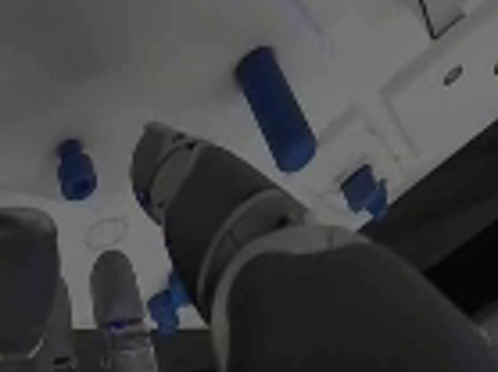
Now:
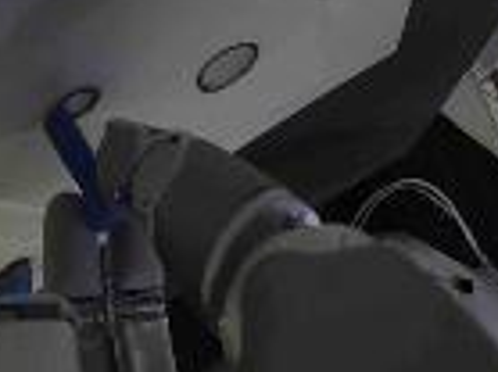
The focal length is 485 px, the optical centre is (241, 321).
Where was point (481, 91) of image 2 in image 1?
out of view
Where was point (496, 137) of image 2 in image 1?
out of view
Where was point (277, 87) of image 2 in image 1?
out of view
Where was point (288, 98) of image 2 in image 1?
out of view
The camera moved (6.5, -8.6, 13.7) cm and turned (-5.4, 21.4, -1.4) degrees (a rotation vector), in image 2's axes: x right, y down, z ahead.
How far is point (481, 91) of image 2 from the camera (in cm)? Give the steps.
Match in image 1: out of view, so can't triangulate
Depth ≈ 152.0 cm
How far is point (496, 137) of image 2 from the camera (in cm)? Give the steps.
Match in image 1: out of view, so can't triangulate
Depth ≈ 154.1 cm
